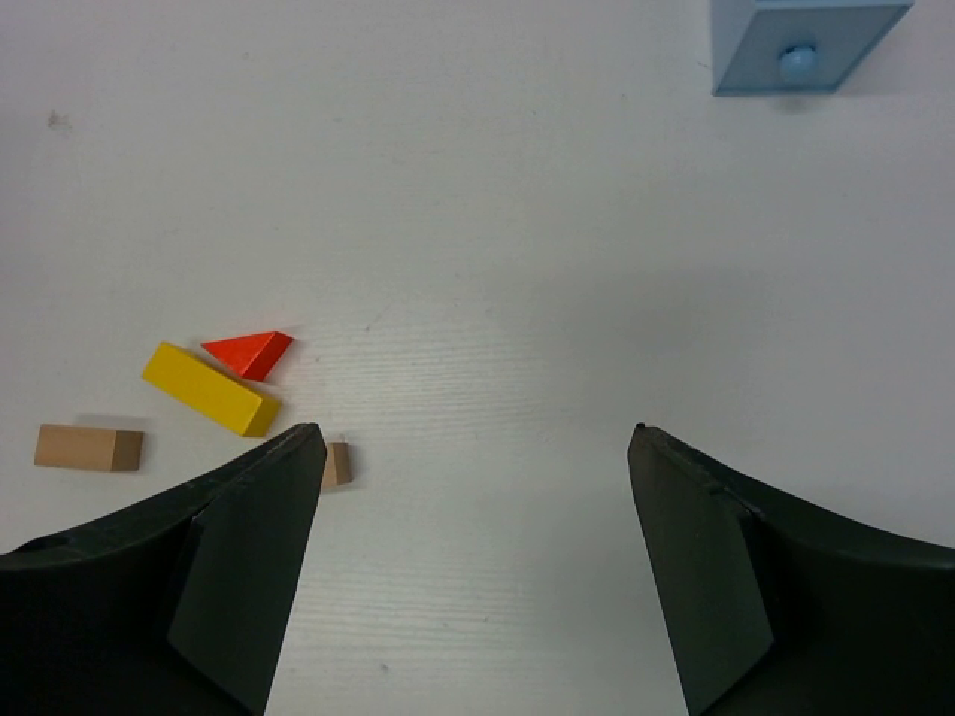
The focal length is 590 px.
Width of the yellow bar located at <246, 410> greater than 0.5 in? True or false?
true
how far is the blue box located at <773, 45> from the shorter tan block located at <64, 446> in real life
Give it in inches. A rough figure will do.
18 in
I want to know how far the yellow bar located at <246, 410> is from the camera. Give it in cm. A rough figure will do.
33 cm
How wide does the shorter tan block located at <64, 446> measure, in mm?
24 mm
